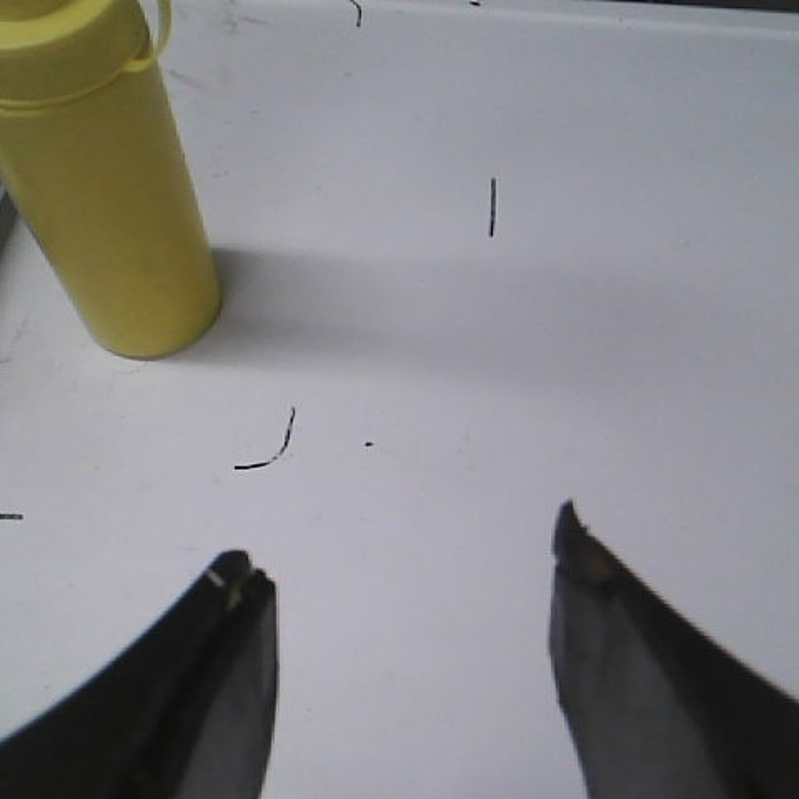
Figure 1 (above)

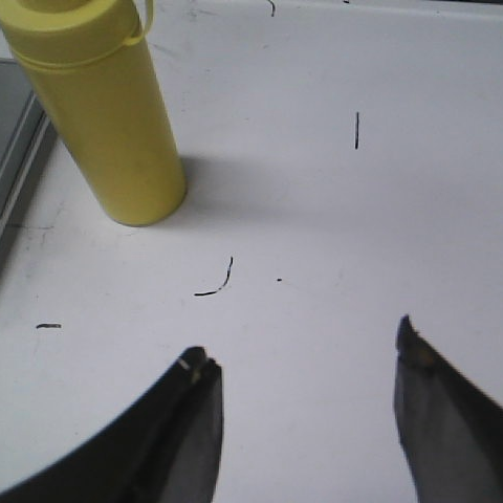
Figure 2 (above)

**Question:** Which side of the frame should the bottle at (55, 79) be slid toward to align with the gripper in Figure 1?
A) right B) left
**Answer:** A

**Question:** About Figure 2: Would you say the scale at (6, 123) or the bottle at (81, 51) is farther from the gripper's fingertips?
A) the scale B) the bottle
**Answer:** A

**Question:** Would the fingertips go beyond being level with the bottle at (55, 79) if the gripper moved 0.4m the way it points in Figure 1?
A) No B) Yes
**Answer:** B

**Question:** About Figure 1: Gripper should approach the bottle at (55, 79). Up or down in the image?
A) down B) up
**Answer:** B

